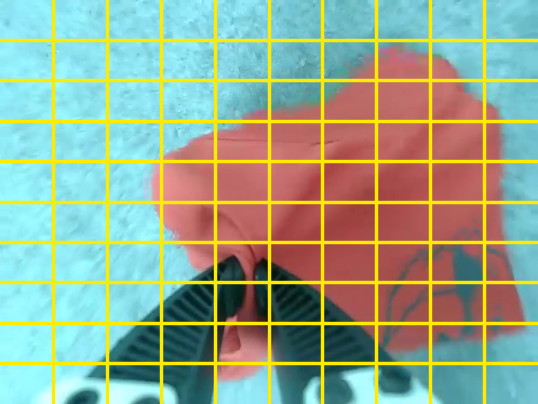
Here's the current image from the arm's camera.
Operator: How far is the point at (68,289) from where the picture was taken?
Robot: 281mm
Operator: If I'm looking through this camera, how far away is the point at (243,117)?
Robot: 256mm
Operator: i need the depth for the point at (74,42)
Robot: 280mm
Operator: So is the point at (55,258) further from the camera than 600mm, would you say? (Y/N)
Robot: N
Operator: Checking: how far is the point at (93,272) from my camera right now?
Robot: 278mm
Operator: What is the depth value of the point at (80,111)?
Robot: 279mm
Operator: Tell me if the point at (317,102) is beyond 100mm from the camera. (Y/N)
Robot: Y
